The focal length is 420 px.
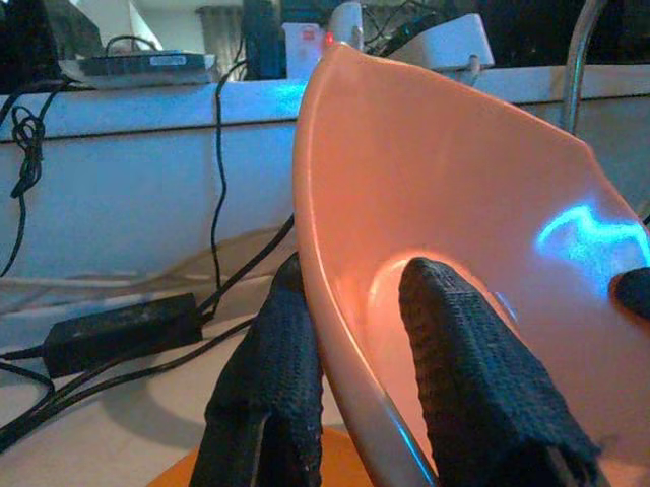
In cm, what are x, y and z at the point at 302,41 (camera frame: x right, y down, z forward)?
(-2.6, -22.8, 44.2)

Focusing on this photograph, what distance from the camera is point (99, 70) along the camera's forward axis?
0.317 m

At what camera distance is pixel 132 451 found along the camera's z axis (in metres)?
0.277

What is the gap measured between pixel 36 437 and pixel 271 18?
0.438 meters

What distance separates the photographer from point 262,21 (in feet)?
1.430

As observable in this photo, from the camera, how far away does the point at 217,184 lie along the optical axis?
418mm

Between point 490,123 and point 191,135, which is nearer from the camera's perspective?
point 490,123

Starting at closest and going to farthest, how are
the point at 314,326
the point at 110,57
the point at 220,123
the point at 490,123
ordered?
the point at 314,326
the point at 490,123
the point at 110,57
the point at 220,123

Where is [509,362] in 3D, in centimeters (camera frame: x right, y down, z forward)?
(2.8, 1.7, 6.2)

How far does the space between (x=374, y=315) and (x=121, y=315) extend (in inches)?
13.28

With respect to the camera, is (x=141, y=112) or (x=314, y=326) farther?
(x=141, y=112)

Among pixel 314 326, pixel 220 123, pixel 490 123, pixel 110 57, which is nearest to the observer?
pixel 314 326

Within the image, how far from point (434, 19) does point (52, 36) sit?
37.0 cm

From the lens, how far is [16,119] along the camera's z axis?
34.1 cm

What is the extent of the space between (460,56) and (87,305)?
1.443 feet

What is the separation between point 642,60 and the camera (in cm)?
45.2

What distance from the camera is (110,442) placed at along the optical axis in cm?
28.6

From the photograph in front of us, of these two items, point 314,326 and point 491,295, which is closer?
point 314,326

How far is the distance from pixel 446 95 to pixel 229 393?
14.7 centimetres

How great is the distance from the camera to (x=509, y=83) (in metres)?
0.423

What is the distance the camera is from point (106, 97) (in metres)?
0.355

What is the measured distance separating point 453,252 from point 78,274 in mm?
383

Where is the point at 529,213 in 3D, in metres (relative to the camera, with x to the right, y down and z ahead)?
(0.098, -0.018, 0.195)
